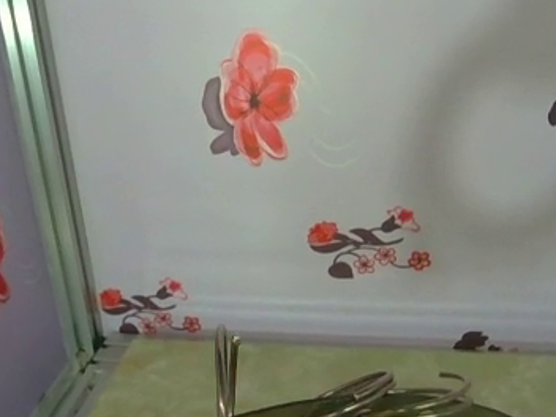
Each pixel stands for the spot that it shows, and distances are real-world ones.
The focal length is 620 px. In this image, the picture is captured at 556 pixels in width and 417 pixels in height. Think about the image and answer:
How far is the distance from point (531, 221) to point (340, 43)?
0.766 feet

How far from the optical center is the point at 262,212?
60.7cm

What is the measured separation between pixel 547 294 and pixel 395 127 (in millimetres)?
214

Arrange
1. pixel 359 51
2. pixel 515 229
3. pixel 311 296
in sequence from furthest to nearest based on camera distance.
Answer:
pixel 311 296 > pixel 515 229 > pixel 359 51

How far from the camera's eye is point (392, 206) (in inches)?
23.18

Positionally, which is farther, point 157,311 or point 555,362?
point 157,311

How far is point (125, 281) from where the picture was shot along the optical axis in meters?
0.657

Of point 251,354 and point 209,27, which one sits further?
point 251,354

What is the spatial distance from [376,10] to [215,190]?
0.218 metres

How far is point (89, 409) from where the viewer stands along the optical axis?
0.545m

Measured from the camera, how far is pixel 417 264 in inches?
23.86

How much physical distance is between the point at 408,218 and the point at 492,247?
0.262ft

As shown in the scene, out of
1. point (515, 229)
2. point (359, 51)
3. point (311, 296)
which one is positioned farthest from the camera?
point (311, 296)

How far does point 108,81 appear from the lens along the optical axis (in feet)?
1.894

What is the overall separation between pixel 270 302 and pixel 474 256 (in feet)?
0.662

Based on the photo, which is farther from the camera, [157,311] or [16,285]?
[157,311]

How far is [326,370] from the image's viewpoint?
577 millimetres

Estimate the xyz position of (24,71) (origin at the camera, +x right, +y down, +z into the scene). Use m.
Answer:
(-0.235, -0.127, 0.555)

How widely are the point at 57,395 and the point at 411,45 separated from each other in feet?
1.545

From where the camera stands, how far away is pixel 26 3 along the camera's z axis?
53.5 centimetres

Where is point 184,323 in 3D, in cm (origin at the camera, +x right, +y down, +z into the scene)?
(-10.3, 12.4, 66.5)

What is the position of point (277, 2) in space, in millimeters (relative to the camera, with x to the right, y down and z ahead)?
(-2, -176, 536)

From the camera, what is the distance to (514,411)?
51.8cm
